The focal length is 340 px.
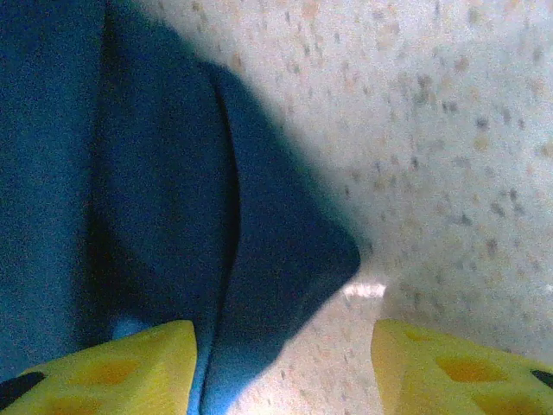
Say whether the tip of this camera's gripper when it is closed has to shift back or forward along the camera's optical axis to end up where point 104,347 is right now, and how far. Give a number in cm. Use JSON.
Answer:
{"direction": "back", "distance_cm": 1.9}

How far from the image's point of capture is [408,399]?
6.9 centimetres

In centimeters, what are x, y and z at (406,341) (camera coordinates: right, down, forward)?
(2.9, 2.9, 7.6)

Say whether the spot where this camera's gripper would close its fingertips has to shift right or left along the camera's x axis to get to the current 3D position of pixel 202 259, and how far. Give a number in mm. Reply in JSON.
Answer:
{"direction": "left", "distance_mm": 22}

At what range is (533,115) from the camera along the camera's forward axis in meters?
0.07

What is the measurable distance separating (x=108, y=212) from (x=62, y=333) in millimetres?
36

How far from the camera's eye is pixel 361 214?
0.09 metres

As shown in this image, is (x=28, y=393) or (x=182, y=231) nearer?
(x=28, y=393)

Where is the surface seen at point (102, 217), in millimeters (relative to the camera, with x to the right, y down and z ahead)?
(-48, 2, 92)

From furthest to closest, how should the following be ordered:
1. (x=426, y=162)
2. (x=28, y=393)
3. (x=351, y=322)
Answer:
(x=351, y=322)
(x=426, y=162)
(x=28, y=393)

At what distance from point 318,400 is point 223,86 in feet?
0.35

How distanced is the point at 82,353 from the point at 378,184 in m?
0.08

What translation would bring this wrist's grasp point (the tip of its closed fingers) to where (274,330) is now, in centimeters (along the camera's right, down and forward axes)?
(-0.2, 0.0, 0.4)

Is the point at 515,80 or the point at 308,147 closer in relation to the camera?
the point at 515,80

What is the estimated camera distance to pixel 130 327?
0.10 meters

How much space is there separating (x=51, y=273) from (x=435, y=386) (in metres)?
0.09

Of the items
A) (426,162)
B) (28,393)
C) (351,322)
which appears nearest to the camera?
(28,393)

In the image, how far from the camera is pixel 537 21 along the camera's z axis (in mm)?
64

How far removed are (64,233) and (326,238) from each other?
0.07m

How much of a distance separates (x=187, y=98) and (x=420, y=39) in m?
0.06

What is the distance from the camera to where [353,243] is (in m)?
0.09

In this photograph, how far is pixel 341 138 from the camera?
0.09 m

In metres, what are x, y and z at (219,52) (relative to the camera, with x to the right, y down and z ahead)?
(-0.016, -0.044, 0.094)

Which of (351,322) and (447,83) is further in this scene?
(351,322)

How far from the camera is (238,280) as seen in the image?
9.3 cm

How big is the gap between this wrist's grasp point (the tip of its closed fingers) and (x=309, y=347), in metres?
0.02

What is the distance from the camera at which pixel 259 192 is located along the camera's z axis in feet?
0.30
